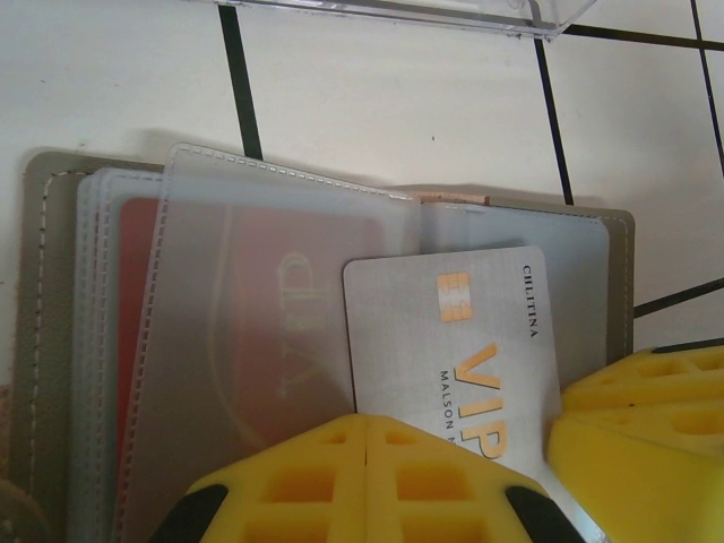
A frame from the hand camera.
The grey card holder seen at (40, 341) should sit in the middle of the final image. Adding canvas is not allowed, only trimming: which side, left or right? right
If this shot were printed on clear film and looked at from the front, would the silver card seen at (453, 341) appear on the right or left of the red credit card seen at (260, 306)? right
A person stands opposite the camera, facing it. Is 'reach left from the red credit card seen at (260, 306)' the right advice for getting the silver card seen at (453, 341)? yes
